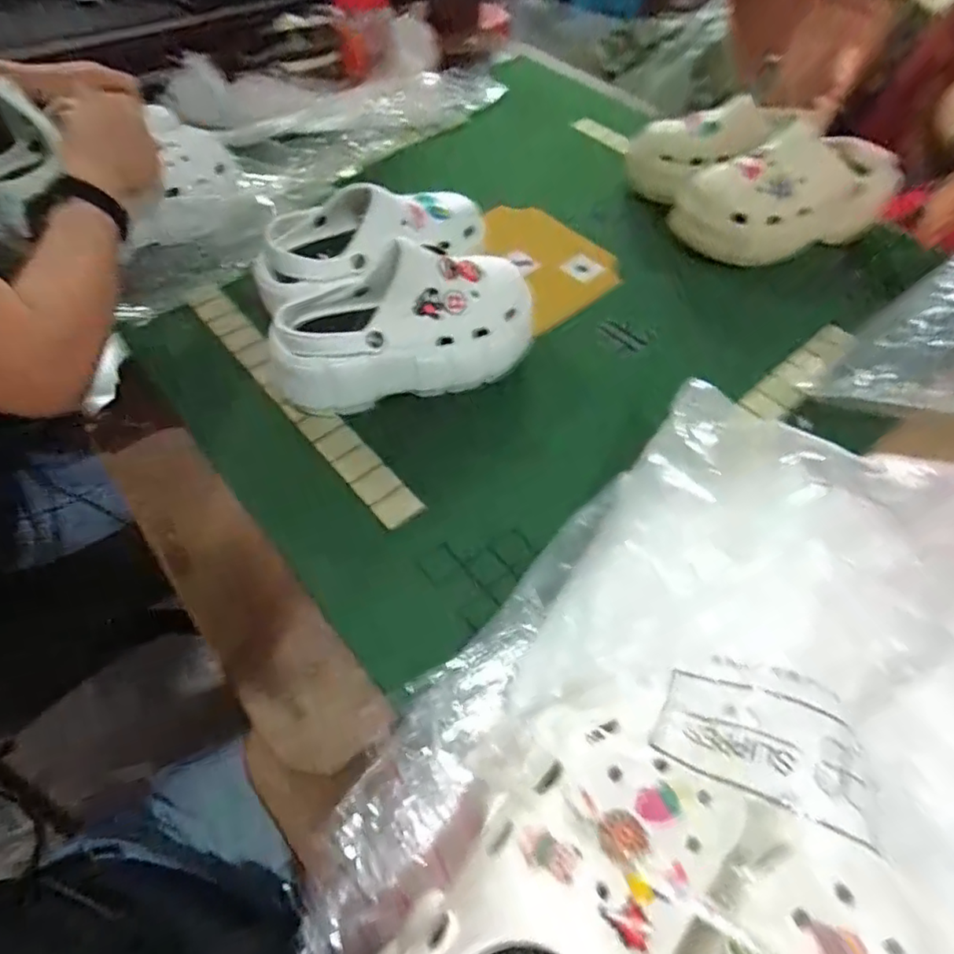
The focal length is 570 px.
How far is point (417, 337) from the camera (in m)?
0.52
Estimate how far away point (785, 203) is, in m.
0.66
